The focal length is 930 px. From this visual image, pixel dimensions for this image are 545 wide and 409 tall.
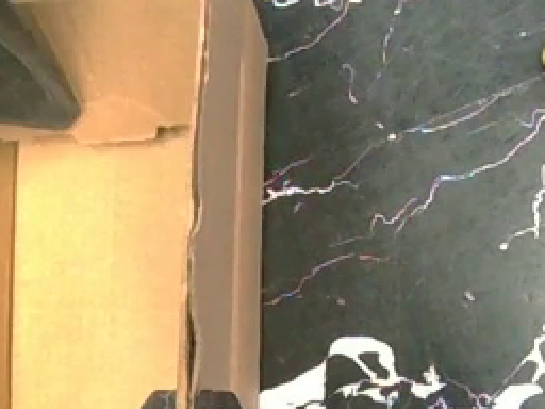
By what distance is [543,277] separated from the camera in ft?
0.89

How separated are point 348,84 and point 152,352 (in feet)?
0.35

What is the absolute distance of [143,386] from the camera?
0.29m

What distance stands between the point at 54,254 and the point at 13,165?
0.03 meters

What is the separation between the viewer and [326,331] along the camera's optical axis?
11.23 inches

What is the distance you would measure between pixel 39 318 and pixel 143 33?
0.340 ft

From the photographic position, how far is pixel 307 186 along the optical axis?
29.4 centimetres

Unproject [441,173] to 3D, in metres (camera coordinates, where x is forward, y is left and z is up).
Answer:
(0.283, -0.051, 0.009)

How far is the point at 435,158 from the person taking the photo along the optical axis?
11.21 inches

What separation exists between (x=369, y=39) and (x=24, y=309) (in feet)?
0.47

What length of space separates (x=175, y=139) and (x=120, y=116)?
2.0 cm

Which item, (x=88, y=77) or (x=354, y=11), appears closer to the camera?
(x=88, y=77)

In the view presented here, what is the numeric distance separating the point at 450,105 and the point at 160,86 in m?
0.09

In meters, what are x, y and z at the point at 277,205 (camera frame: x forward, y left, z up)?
(0.296, -0.001, -0.001)

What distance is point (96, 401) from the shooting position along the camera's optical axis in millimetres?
297

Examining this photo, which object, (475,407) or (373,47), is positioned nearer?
(475,407)

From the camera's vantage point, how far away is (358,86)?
295 millimetres

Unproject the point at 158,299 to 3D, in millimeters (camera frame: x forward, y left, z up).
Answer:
(296, 37, -31)

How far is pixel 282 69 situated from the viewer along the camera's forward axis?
0.30 m

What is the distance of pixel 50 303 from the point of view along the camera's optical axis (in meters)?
0.30
